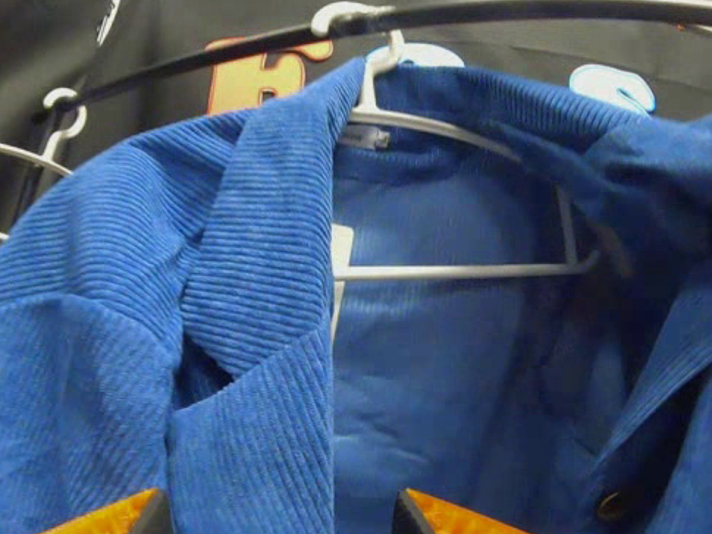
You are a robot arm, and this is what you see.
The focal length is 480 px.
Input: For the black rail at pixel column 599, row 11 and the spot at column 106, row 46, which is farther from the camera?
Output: The more distant is the spot at column 106, row 46.
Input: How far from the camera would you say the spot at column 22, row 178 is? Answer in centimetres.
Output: 74.2 centimetres or so.
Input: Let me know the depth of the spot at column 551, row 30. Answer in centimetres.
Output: Roughly 84.3 centimetres.
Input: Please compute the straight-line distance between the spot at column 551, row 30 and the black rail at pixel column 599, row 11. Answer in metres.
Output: Roughly 0.821 metres in a straight line.
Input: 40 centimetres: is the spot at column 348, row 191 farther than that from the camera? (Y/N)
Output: N
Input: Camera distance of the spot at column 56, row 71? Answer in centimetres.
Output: Approximately 79.2 centimetres.
